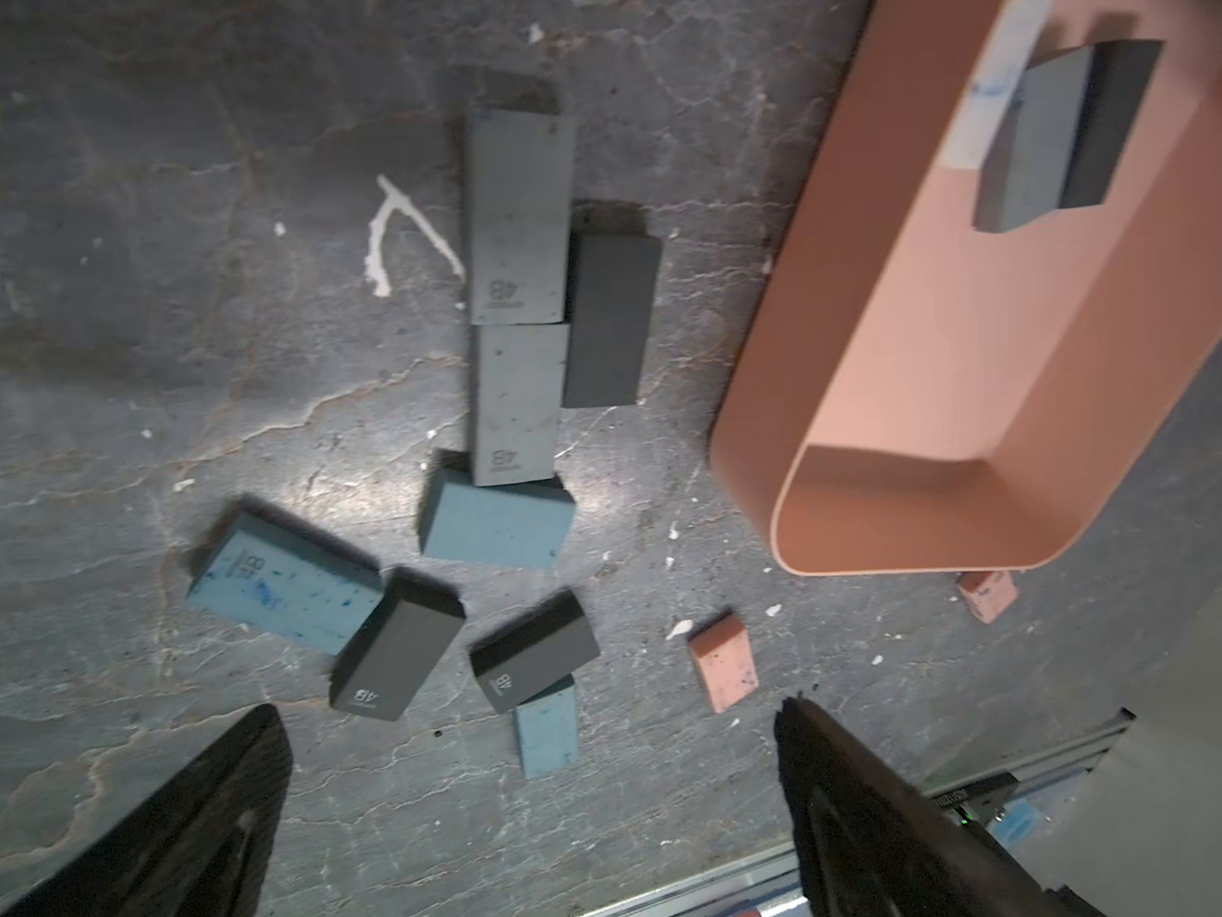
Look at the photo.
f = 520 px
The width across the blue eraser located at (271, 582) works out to 2.7 centimetres.
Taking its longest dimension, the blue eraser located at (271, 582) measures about 4.4 centimetres.
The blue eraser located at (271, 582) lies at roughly 13.9 centimetres from the camera.
